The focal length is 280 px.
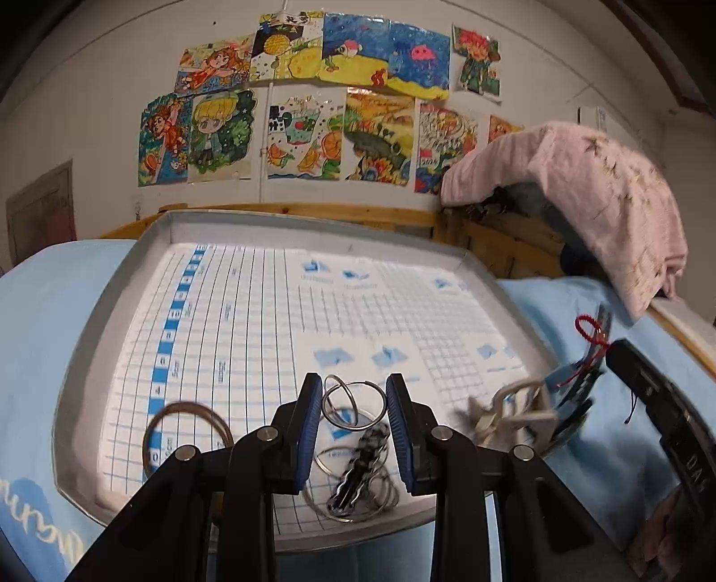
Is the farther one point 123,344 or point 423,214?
point 423,214

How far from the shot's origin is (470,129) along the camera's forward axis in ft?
2.80

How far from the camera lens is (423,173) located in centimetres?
92.7

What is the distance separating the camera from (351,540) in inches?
3.34

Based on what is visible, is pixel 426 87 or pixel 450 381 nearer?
pixel 450 381

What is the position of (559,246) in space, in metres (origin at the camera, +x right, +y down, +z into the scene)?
(0.477, -0.153, 0.500)

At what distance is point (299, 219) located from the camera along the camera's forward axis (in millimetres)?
258

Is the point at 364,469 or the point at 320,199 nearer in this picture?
the point at 364,469

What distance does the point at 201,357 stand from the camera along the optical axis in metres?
0.15

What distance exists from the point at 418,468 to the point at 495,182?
0.76 meters

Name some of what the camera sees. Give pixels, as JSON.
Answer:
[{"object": "shallow metal tray", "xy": [112, 290]}, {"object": "light blue sheet", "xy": [54, 313]}]

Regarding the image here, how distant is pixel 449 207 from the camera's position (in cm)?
92.6

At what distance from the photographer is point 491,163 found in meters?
0.61

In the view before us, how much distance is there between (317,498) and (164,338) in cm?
13.2

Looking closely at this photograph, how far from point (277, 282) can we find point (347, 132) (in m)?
0.86

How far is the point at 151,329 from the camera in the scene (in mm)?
148

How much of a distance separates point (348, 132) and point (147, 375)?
97.5 centimetres

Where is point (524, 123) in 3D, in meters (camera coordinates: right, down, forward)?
(0.765, -0.847, 0.841)
